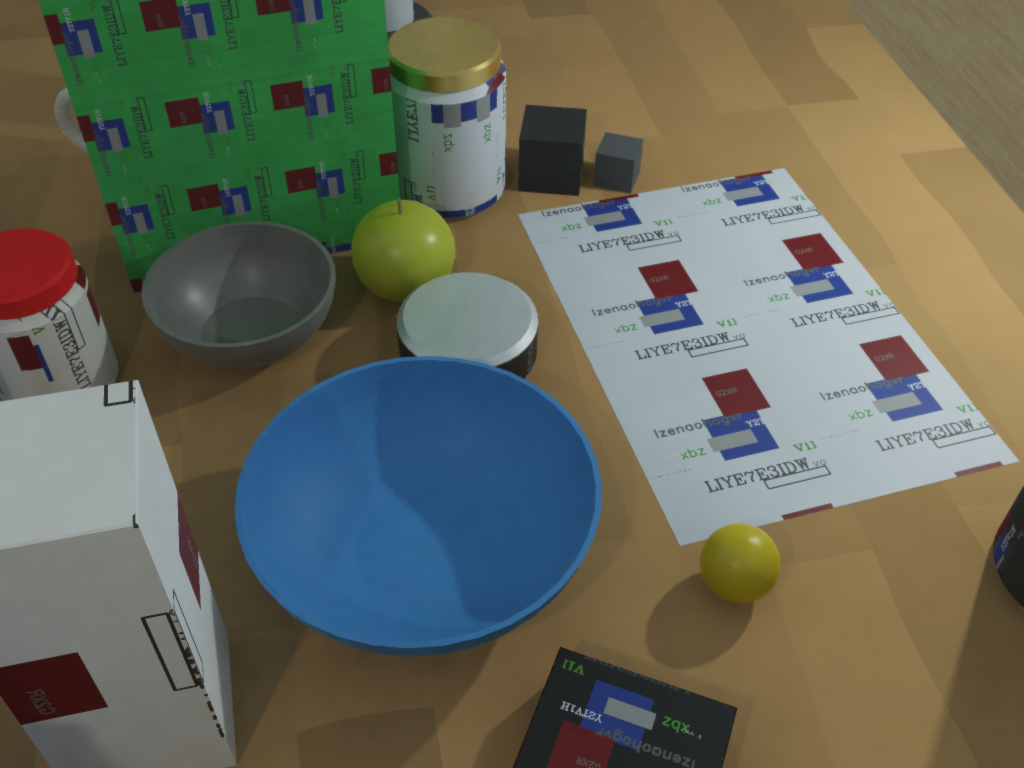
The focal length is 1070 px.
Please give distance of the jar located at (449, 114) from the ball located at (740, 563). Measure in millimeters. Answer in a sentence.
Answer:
The vector from the jar located at (449, 114) to the ball located at (740, 563) has a length of 347 millimetres.
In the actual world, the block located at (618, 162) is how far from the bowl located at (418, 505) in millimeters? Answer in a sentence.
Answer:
The 3D distance between the block located at (618, 162) and the bowl located at (418, 505) comes to 319 millimetres.
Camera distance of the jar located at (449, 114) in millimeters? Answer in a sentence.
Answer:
The depth of the jar located at (449, 114) is 689 millimetres.
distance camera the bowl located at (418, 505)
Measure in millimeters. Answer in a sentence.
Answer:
The bowl located at (418, 505) lies at roughly 579 millimetres from the camera.
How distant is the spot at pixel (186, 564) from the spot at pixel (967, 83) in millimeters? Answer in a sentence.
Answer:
A straight line from the spot at pixel (967, 83) to the spot at pixel (186, 564) would be 2308 millimetres long.
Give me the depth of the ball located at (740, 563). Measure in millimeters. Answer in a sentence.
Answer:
From the viewpoint of this photo, the ball located at (740, 563) is 518 millimetres away.
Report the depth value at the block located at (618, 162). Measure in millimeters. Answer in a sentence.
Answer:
By my estimate, the block located at (618, 162) is 766 millimetres from the camera.
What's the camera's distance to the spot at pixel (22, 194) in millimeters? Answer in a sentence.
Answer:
Along the camera's viewing axis, the spot at pixel (22, 194) is 772 millimetres out.
